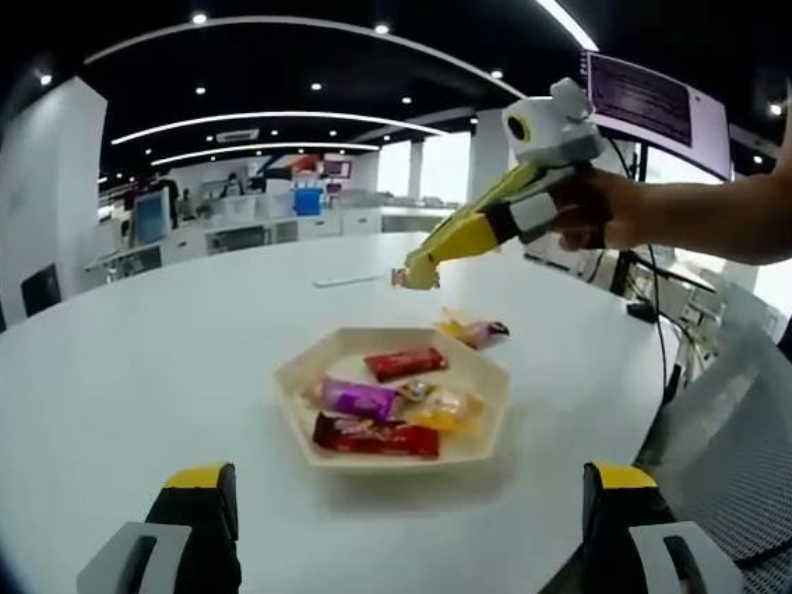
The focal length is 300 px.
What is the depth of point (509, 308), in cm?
53.6
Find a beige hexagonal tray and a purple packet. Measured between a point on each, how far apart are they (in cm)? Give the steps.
Beige hexagonal tray: pixel (337, 355), depth ≈ 32.2 cm
Purple packet: pixel (344, 397), depth ≈ 25.0 cm
Difference in the image plane ≈ 4.0 cm
Depth difference = 32.2 − 25.0 = 7.2 cm
Total distance = √(difference in the image plane² + depth difference²) = √(4.0² + 7.2²) = 8.2 cm
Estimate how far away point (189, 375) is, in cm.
28.4
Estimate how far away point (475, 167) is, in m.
3.948
